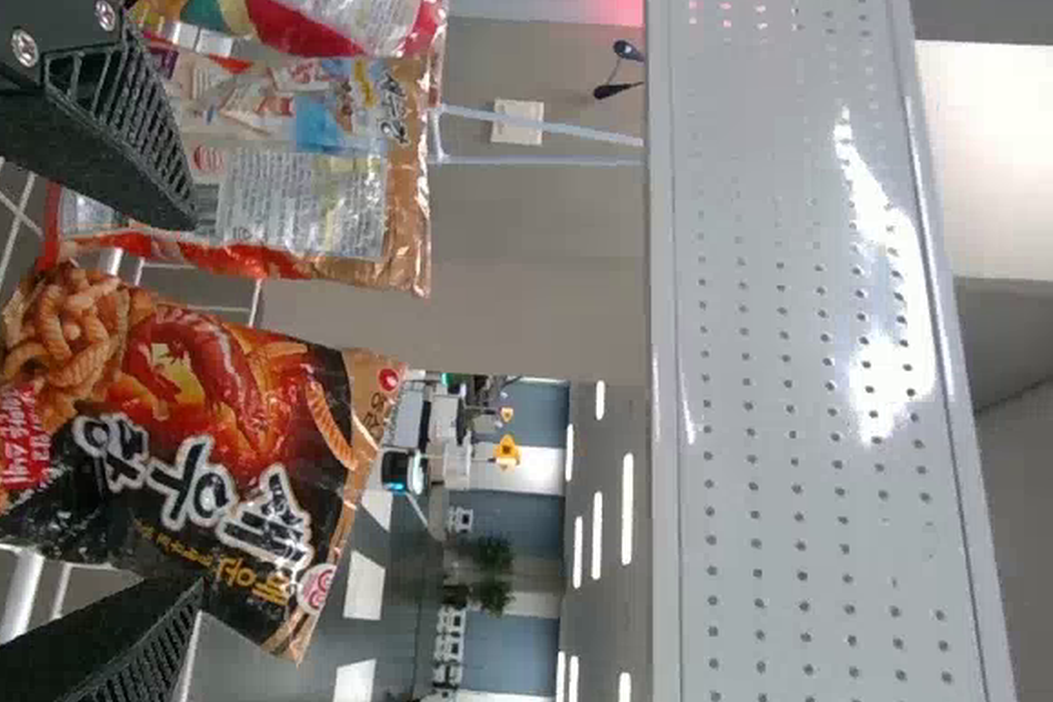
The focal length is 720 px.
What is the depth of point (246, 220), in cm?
39.1
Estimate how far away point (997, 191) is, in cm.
157.5
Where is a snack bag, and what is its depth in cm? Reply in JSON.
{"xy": [150, 437], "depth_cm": 34.8}
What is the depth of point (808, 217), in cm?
45.8
